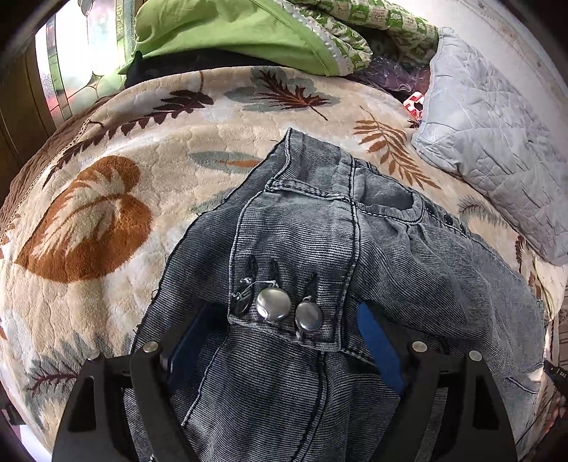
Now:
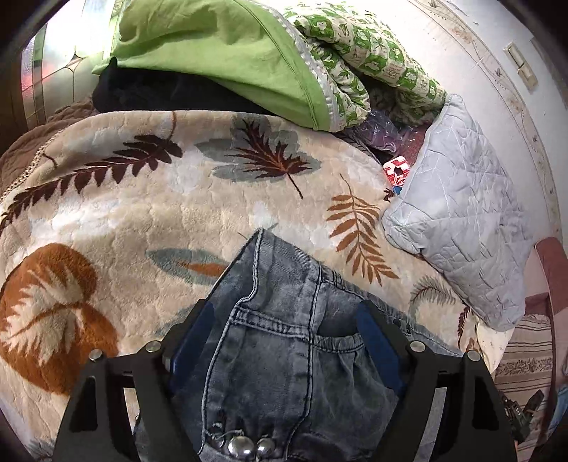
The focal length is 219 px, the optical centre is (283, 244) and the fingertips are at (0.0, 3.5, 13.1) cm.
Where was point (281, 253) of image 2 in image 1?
[311, 144]
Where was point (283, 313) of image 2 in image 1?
[320, 187]
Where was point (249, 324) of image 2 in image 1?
[285, 187]
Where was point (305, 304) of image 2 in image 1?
[341, 179]
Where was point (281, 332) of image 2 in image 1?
[319, 195]
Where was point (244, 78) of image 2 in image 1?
[251, 40]
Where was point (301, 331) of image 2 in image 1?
[341, 194]
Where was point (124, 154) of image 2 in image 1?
[162, 108]
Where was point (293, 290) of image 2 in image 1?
[328, 171]
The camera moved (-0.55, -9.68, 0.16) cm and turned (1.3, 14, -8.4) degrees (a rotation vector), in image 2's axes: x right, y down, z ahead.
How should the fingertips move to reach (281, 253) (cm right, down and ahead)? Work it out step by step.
In image 1: (311, 144)
Lens distortion: too large to triangulate
Estimated depth ≈ 19.3 cm
Right of the camera = (x - centre x) * depth / focal length = (281 - 283) * 19.3 / 219 = -0.2 cm
Down from the camera = (y - centre y) * depth / focal length = (253 - 244) * 19.3 / 219 = 0.8 cm
From the fingertips = (right, down, depth) - fingertips = (-0.2, 0.8, 19.3) - (0.0, 3.5, 13.1) = (-0.2, -2.7, 6.2) cm
If I closed now, would that point be between the fingertips? no
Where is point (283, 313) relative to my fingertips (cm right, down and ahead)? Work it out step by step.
In image 1: (320, 187)
Lens distortion: small
With the camera's turn undone = (320, 187) rotated by (-1.3, -14, 8.4) degrees = (274, 195)
Shift in y = 195 - 313 = -118 px
Pixels from centre = 195 - 244 = -49 px
Depth = (focal length * move down - pixels from centre * move ahead) / shift = (219 * (-9.68) - (-49) * 0.16) / (-118) = (-2119.92 - (-7.84)) / (-118) = -2112.08 / (-118) = 17.9 cm
Right of the camera ≈ 0.0 cm
Down from the camera ≈ 5.8 cm
From the fingertips = (right, down, depth) - fingertips = (0.0, 5.8, 17.9) - (0.0, 3.5, 13.1) = (0.0, 2.3, 4.8) cm
If I closed now, would that point be between the fingertips? no
